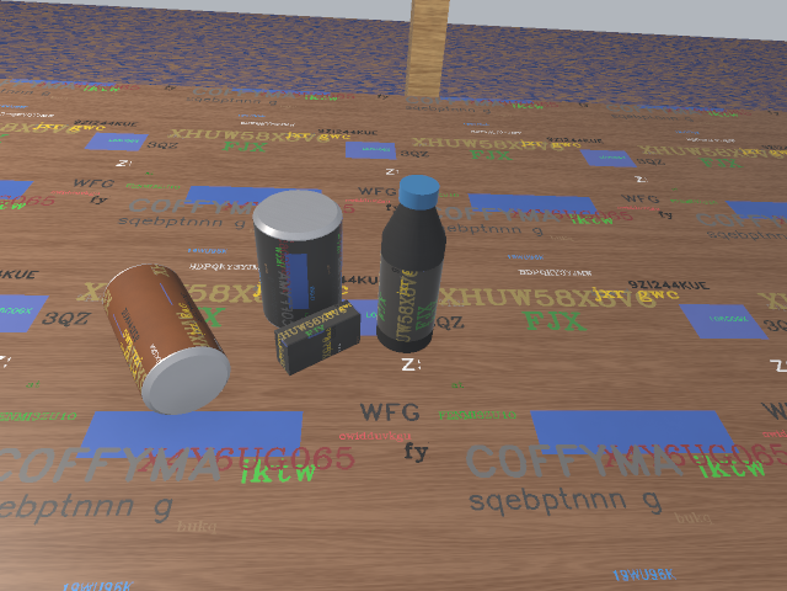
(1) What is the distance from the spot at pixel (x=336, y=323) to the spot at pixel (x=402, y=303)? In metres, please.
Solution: about 0.059 m
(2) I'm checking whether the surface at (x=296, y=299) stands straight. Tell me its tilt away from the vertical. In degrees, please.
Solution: about 0 deg
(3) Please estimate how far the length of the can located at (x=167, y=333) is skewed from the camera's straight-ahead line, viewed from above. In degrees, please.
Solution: about 37 deg
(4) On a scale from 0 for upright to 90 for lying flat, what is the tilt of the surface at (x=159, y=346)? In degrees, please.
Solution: about 70 deg
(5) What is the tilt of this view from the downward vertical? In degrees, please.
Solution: about 50 deg
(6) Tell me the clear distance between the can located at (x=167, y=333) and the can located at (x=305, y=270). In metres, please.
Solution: about 0.057 m
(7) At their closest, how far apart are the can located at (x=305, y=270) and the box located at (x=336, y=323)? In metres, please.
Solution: about 0.009 m
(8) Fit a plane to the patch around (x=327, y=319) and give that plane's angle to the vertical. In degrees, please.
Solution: about 88 deg
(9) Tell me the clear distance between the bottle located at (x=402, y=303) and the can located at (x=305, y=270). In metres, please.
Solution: about 0.037 m
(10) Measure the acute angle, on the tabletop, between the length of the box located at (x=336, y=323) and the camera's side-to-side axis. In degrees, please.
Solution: about 37 deg
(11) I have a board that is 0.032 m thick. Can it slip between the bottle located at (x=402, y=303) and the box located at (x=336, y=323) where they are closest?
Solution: no
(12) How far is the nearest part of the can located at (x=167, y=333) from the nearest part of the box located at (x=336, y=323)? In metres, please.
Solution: about 0.044 m
